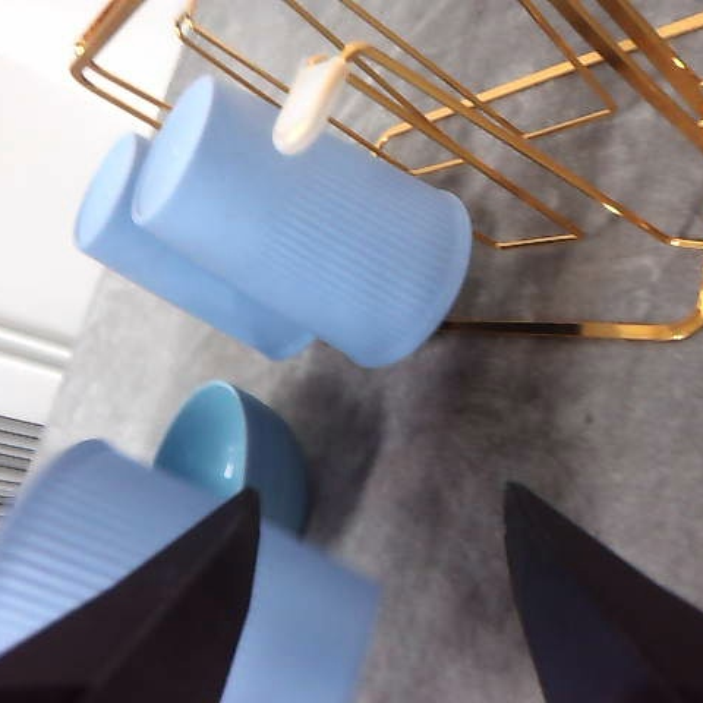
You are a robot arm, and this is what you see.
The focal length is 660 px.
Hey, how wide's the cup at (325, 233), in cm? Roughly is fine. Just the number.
6

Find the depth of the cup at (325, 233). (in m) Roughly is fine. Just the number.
0.23

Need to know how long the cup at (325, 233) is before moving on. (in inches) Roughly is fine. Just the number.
5

